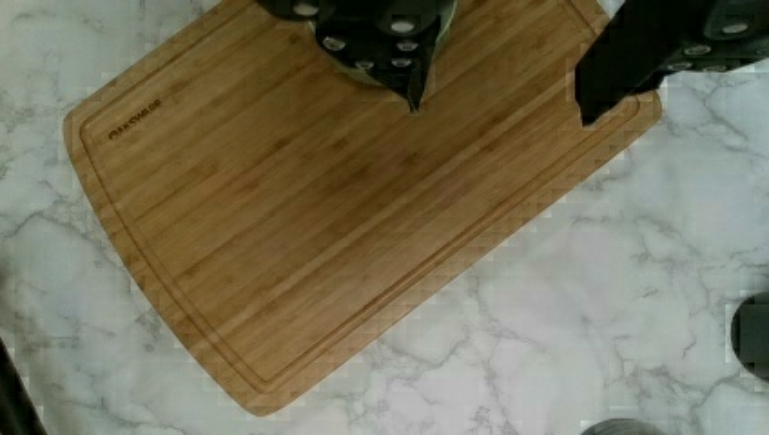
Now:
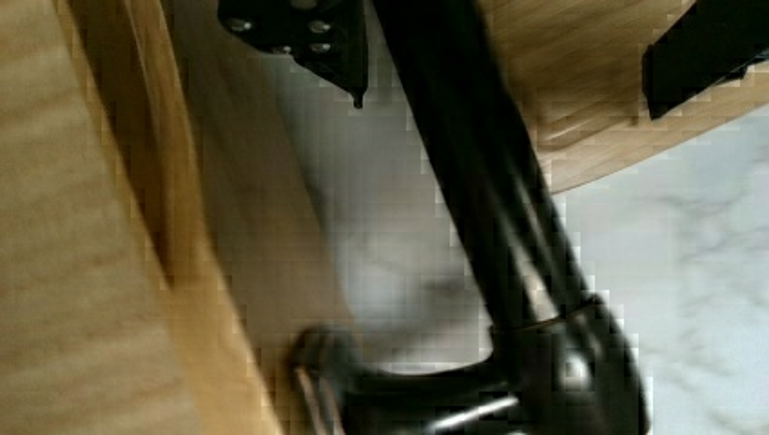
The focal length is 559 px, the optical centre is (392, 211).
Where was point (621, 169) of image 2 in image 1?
[313, 386]
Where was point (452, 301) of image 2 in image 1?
out of view
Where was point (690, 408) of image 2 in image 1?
out of view
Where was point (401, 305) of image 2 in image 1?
out of view
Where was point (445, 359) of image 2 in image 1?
out of view
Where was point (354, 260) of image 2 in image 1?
out of view
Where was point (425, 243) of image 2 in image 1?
out of view
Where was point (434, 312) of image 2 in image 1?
out of view
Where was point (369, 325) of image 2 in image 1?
out of view
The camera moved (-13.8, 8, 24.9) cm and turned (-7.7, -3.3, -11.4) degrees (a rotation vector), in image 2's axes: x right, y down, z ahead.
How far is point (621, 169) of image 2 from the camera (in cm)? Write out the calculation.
Same point in image 1: (313, 386)
Lens distortion: small
Without the rotation = (313, 386) rotated by (7.7, 3.3, 11.4) degrees = (323, 291)
Parallax in x = 323 − 621 = -298 px
Pixels from centre = 323 − 392 = -69 px
Depth = (focal length × move right − pixels from centre × move ahead) ÷ parallax = (559 × (-13.8) − (-69) × 24.9) ÷ (-298) = (-7714.2 − (-1718.1)) ÷ (-298) = -5996.1 ÷ (-298) = 20.1 cm
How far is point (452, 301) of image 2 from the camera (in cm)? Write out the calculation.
Same point in image 1: out of view, so can't triangulate
Depth by eye ≈ 20.6 cm
